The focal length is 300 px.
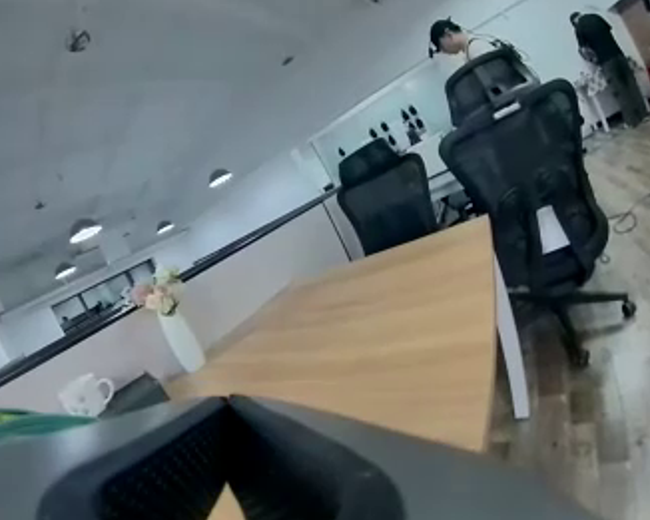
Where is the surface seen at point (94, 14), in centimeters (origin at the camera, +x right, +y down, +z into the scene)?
(-197.4, -237.6, 173.8)

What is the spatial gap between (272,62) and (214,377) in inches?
214.06

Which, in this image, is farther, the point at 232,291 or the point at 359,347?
the point at 232,291

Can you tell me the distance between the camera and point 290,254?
138.1 cm

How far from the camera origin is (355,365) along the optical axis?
0.522 metres

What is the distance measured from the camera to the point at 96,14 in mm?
1752

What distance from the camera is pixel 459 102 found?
1.033 m

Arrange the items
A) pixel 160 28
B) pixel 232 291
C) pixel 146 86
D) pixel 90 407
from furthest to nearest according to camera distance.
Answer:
pixel 146 86
pixel 160 28
pixel 232 291
pixel 90 407

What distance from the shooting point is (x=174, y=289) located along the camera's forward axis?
0.714 m

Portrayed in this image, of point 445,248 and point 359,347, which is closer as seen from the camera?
point 359,347

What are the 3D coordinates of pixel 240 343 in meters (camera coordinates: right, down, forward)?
(-0.242, 0.253, 0.854)

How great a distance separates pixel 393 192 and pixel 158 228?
5270 millimetres

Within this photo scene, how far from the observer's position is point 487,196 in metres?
1.095

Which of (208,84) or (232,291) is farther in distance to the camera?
(208,84)

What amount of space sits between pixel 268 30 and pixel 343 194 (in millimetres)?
3671

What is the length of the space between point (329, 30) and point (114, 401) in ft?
19.779

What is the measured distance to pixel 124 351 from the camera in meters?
0.687

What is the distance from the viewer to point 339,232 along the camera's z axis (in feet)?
5.902

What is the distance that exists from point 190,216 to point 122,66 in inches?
138.02

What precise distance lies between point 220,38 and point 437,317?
438.6 cm

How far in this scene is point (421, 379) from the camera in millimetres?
416

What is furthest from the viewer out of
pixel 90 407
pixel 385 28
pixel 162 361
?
pixel 385 28

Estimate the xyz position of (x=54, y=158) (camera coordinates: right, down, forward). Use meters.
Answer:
(-3.867, -1.536, 3.069)
